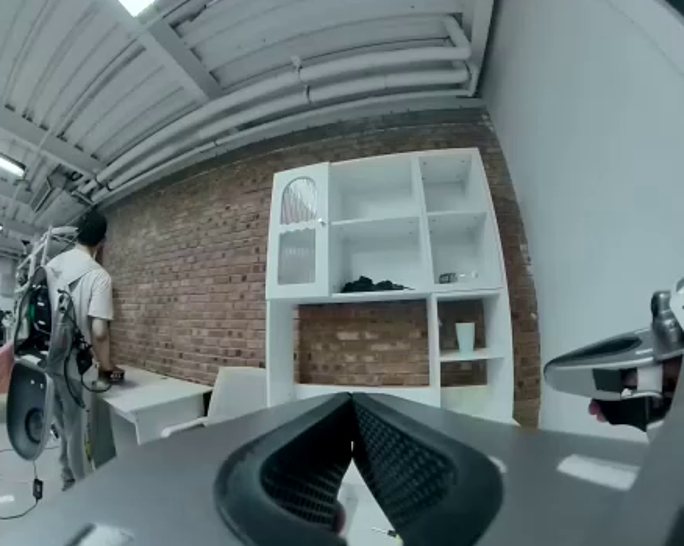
camera depth of the surface at x=406, y=262 (m)	1.18
the surface at x=372, y=178 camera distance (m)	1.22
farthest of the surface at x=241, y=184 and the surface at x=536, y=262	surface at x=241, y=184
the surface at x=227, y=272 depth (m)	1.55
the surface at x=164, y=225 depth estimate (m)	1.87
sensor-to-surface at x=222, y=336 distance (m)	1.46
Euclidean distance the surface at x=536, y=262 to the surface at x=222, y=336 (m)	1.95
